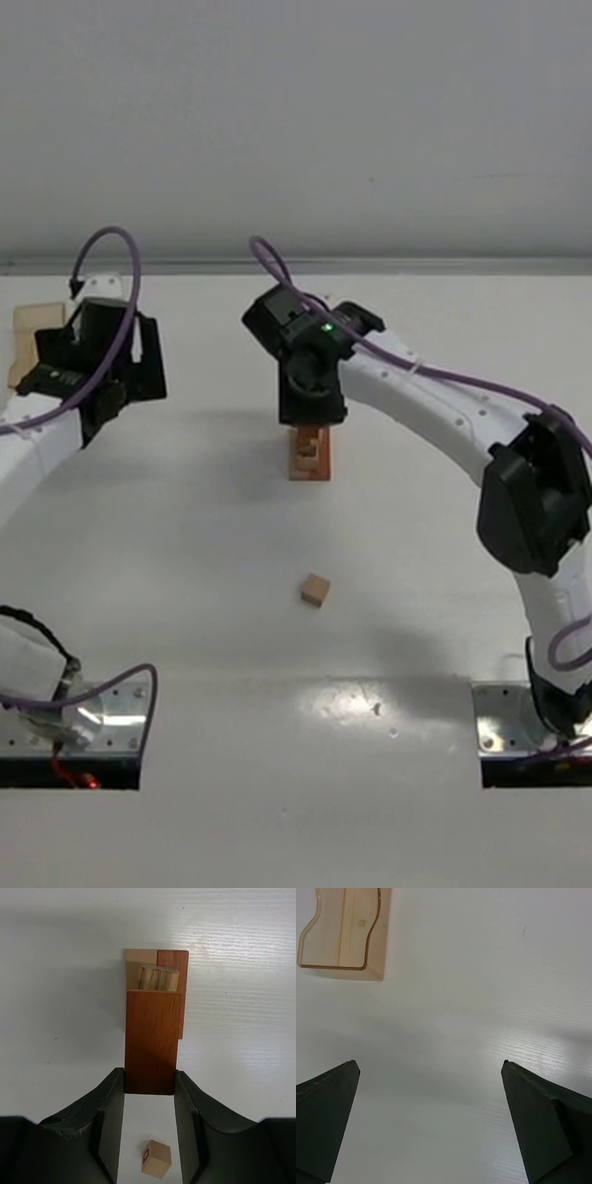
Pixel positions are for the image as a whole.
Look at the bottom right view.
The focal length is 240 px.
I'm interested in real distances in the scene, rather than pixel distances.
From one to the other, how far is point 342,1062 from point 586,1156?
0.307 metres

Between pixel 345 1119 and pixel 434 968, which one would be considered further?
pixel 434 968

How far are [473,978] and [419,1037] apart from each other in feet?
0.333

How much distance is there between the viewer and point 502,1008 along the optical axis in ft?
0.981

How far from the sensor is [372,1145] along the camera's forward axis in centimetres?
31.0

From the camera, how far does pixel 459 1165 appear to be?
0.982ft

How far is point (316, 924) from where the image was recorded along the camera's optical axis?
277 mm

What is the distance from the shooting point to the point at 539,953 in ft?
0.972

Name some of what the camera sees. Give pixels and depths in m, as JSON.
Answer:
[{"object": "pale tray", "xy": [345, 931], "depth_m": 0.319}]

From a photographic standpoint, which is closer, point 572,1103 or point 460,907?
point 572,1103

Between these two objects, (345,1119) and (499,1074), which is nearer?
(345,1119)

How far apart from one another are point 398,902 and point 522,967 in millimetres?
183

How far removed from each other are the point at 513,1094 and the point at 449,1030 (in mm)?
184

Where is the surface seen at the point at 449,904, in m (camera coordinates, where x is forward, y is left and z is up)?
(0.309, -0.007, 0.169)

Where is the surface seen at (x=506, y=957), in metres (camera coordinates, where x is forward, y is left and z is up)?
(0.300, -0.077, 0.097)

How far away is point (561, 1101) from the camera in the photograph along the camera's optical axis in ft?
0.269

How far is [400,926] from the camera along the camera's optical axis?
31.5cm

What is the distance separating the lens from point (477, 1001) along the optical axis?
0.302m
